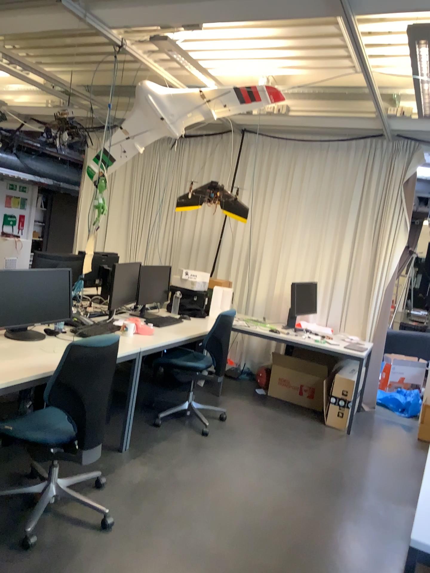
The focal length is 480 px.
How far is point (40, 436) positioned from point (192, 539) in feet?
3.06

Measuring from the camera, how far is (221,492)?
9.64 ft

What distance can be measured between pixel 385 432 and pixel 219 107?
3321 millimetres

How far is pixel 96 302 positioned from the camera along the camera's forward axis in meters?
4.27

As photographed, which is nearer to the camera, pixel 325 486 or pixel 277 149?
pixel 325 486

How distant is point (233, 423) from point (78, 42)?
3.16 meters

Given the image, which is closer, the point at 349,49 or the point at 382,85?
the point at 349,49

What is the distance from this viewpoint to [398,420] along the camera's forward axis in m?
4.89

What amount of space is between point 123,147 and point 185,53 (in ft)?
3.53

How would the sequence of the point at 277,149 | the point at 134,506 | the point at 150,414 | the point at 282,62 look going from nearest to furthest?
the point at 134,506, the point at 150,414, the point at 282,62, the point at 277,149

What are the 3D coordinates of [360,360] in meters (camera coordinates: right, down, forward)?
(1.35, 0.70, 4.45)

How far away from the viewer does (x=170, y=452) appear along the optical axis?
11.1 feet

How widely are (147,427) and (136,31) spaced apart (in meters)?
2.91

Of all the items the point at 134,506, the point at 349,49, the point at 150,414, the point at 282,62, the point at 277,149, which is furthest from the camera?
the point at 277,149

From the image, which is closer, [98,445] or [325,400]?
[98,445]

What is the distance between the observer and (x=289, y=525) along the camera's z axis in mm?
2699

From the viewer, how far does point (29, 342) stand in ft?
9.57

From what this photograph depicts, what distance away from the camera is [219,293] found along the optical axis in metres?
4.98

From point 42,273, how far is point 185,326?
1364mm

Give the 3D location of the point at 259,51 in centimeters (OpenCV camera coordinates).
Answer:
(39, -209, 428)

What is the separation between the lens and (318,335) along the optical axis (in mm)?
4598

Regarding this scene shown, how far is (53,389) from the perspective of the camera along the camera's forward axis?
2.26m

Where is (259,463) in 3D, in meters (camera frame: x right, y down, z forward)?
(0.31, 1.28, 3.42)
